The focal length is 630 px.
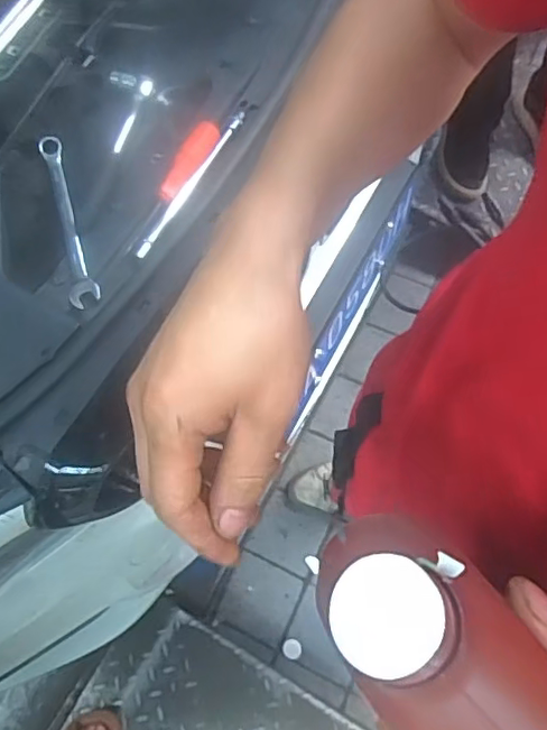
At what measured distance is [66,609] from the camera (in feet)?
2.513

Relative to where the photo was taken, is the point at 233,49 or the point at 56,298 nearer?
the point at 56,298

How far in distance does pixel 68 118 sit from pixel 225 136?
0.180m

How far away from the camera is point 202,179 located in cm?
65.6

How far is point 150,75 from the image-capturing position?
2.275 ft

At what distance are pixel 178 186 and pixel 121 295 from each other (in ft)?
0.426

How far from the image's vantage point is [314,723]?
1202 mm

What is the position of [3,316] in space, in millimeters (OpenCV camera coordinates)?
(-275, -50, 613)

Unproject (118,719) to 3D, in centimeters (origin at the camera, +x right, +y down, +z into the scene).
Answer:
(-28.2, 63.1, 111.7)

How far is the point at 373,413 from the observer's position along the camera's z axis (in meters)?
0.526

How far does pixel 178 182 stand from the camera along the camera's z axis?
2.125ft

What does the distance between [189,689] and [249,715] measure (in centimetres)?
12.0

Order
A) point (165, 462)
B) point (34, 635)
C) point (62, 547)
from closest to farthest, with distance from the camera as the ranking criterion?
point (165, 462)
point (62, 547)
point (34, 635)

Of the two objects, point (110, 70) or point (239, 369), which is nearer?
point (239, 369)

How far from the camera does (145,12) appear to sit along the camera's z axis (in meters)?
0.727

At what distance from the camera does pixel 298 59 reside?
0.747 metres

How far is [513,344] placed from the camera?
13.62 inches

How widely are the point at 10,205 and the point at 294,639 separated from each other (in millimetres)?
1060

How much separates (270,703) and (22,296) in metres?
0.928

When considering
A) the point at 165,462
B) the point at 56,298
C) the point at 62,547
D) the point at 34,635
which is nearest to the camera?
the point at 165,462

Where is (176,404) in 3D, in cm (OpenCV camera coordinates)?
(-4.2, 1.6, 26.4)

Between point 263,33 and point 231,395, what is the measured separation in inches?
24.67
